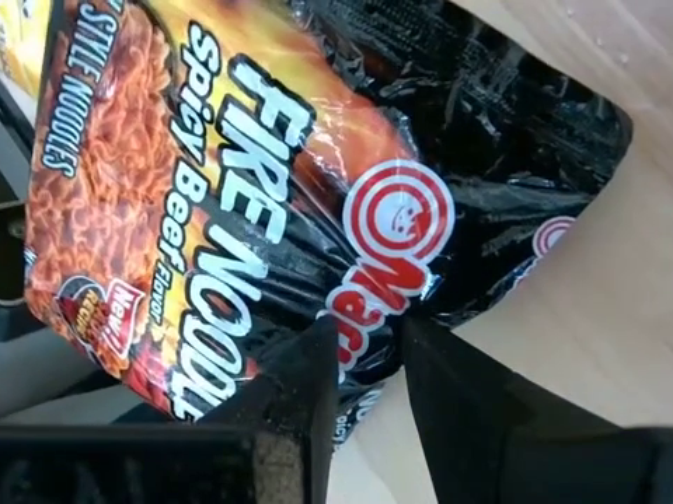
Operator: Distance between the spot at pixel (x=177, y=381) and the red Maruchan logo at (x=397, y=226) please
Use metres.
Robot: 0.075
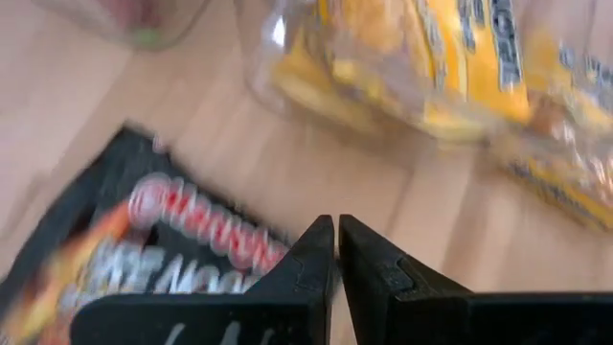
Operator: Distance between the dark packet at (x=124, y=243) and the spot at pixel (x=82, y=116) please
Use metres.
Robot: 0.079
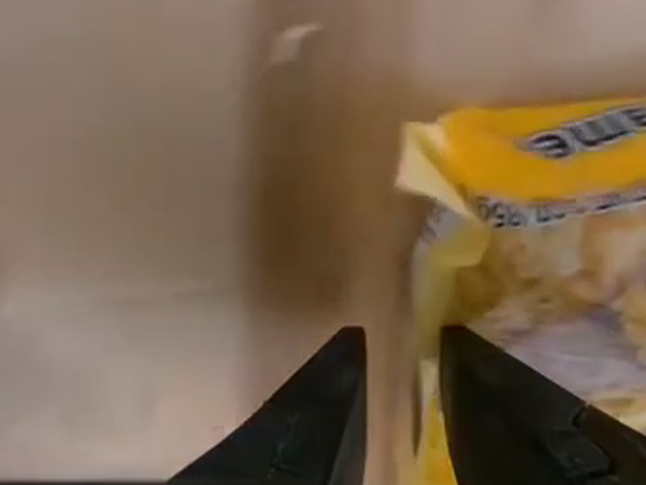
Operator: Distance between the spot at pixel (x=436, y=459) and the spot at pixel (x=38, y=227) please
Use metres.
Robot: 0.073
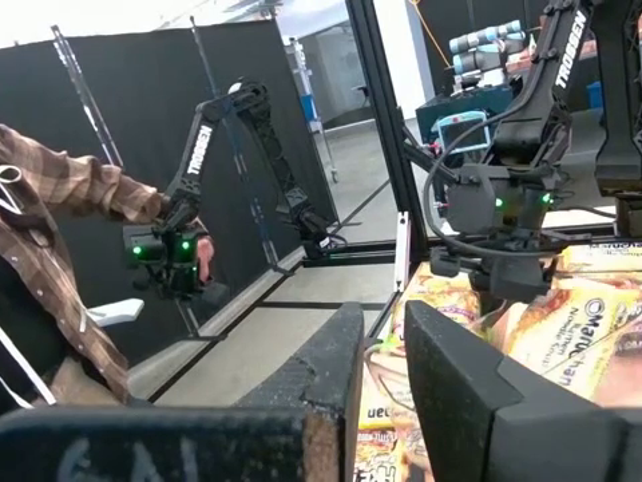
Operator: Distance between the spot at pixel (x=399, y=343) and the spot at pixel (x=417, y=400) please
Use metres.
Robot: 0.545
